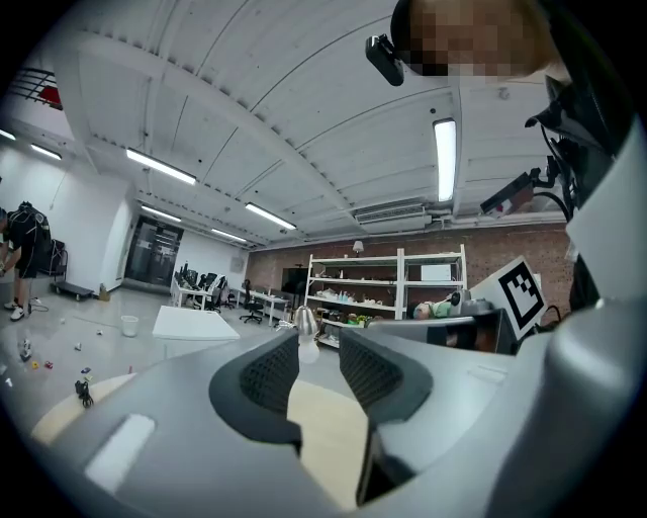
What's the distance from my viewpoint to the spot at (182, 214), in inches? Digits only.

136.7

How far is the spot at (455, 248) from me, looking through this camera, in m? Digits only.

2.334

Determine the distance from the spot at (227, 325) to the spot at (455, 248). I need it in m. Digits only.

3.673

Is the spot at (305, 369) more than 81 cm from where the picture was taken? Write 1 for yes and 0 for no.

1

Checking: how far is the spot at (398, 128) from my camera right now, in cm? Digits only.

121.6

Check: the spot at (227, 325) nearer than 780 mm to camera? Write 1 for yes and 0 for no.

0

